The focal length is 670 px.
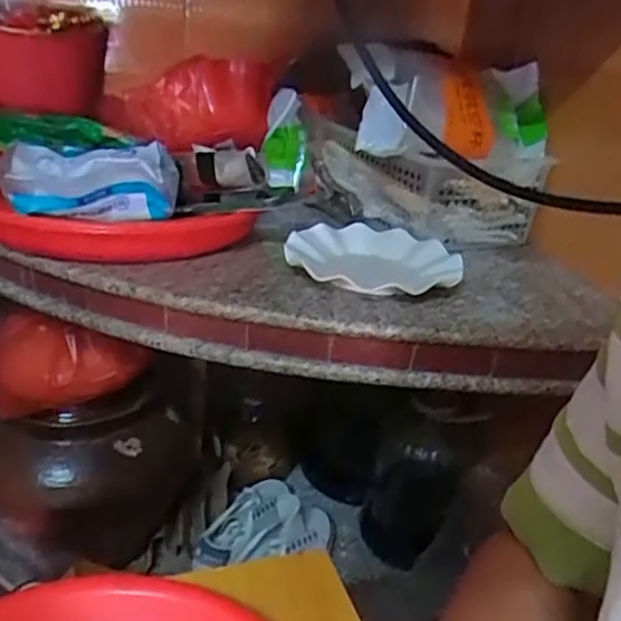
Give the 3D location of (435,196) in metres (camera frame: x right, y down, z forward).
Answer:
(0.143, -0.132, 0.768)

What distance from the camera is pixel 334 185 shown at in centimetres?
89.5

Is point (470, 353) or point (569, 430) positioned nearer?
point (569, 430)

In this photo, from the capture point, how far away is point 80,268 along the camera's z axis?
2.088ft

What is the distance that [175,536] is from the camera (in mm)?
994

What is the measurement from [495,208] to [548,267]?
10.2 cm

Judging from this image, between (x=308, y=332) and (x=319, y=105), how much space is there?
17.42 inches

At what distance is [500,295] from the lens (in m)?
0.698

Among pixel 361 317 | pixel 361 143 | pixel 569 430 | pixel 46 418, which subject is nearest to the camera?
pixel 569 430

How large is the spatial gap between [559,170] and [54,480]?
27.56 inches

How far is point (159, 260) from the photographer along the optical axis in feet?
2.194

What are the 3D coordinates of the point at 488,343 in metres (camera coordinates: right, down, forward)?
(0.162, 0.030, 0.607)

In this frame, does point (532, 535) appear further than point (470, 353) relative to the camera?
No

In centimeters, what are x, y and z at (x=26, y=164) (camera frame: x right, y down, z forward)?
(-26.4, -13.5, 61.6)

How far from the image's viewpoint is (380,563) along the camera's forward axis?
1027mm

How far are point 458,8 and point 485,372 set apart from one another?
0.705m

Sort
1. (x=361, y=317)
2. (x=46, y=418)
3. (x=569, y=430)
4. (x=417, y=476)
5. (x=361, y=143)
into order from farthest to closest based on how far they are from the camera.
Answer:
(x=417, y=476)
(x=46, y=418)
(x=361, y=143)
(x=361, y=317)
(x=569, y=430)

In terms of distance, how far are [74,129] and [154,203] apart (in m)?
0.132

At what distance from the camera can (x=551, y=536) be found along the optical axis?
36.9cm

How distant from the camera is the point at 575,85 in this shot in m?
0.851

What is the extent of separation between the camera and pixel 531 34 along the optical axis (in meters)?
0.886

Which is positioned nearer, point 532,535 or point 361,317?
point 532,535

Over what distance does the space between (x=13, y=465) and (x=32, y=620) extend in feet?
1.664
